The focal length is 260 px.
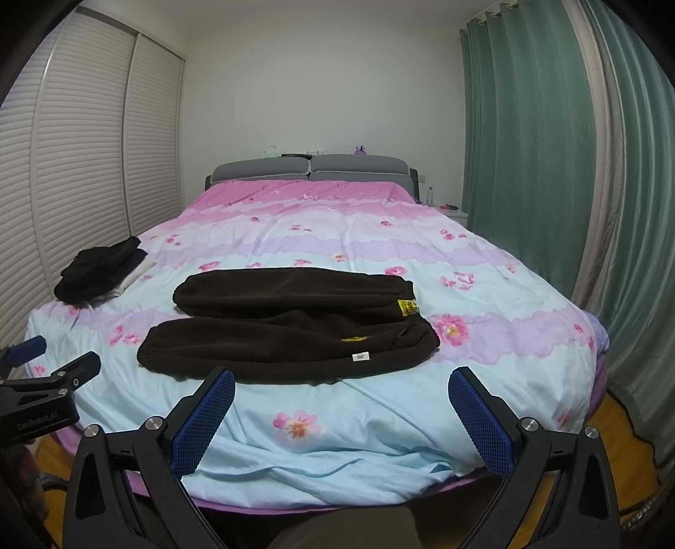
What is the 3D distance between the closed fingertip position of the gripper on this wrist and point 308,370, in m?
0.246

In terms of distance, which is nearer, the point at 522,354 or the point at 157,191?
the point at 522,354

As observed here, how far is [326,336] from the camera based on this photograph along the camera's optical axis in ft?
1.284

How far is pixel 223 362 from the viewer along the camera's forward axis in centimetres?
35.6

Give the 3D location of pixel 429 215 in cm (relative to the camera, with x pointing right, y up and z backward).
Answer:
(42.7, 36.6, -117.8)

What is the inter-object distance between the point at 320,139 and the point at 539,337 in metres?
2.359

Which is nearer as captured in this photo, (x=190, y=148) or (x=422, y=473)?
(x=422, y=473)

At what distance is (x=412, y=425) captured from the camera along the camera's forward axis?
0.293 metres

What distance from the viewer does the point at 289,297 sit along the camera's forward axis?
19.11 inches

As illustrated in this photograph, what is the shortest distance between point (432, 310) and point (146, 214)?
2213 millimetres

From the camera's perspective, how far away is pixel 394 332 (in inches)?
16.21

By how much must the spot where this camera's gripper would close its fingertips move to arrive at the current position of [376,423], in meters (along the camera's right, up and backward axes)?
(0.043, -0.128, -0.163)

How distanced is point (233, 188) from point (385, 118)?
155.4cm

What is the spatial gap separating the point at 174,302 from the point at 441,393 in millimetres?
572

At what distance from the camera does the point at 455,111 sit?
1.957m

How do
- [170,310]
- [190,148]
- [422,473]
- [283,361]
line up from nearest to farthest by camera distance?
[422,473] < [283,361] < [170,310] < [190,148]

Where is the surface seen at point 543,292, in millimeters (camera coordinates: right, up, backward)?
(550, -5, -552)

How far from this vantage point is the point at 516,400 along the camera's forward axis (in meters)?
0.313

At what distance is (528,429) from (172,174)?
109.88 inches

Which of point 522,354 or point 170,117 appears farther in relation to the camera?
point 170,117

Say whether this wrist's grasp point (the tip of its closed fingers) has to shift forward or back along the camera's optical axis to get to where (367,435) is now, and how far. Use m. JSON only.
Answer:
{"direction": "forward", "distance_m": 0.154}

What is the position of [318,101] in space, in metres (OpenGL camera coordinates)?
(-0.213, 1.778, -1.971)

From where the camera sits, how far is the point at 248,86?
181.0 cm

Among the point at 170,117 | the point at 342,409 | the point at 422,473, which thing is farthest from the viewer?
the point at 170,117

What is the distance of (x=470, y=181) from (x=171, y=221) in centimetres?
244.2

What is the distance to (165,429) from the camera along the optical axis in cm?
6.1

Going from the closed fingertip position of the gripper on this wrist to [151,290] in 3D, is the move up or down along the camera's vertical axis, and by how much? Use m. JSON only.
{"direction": "up", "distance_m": 0.036}
